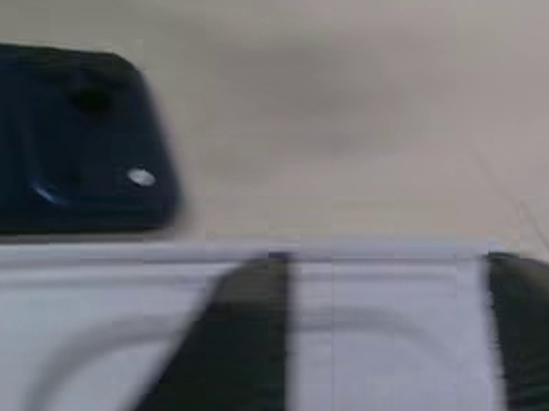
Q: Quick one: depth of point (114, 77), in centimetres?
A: 25.2 centimetres
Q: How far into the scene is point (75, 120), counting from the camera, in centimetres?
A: 23.6 centimetres
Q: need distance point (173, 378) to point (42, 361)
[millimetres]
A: 114 millimetres
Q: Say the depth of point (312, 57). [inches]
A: 12.0 inches
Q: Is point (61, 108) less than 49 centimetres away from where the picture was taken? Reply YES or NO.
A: YES
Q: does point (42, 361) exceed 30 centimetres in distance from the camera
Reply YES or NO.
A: NO
